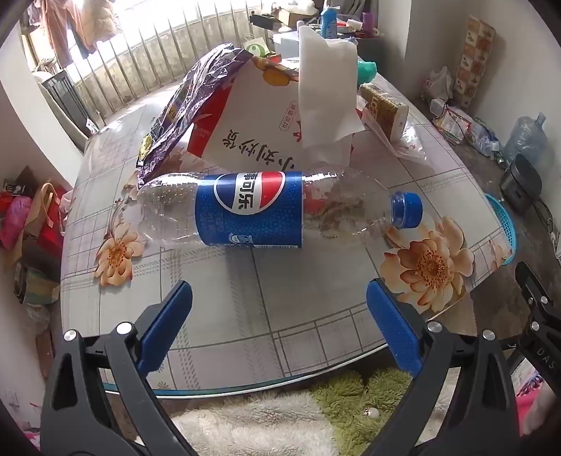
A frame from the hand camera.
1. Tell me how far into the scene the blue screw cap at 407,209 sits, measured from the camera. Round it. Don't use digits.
Fifteen centimetres.
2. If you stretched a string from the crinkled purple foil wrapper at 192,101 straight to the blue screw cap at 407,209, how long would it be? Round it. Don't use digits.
Twenty-three centimetres.
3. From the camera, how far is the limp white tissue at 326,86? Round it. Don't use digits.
Eighteen centimetres.
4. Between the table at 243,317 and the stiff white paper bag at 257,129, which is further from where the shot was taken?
The stiff white paper bag.
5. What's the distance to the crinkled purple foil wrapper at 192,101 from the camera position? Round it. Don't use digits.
Nineteen centimetres.
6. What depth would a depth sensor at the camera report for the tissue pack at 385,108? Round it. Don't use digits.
Twenty-two centimetres.
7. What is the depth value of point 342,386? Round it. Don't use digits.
Fourteen centimetres.
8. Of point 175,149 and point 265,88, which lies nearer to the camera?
Point 265,88.
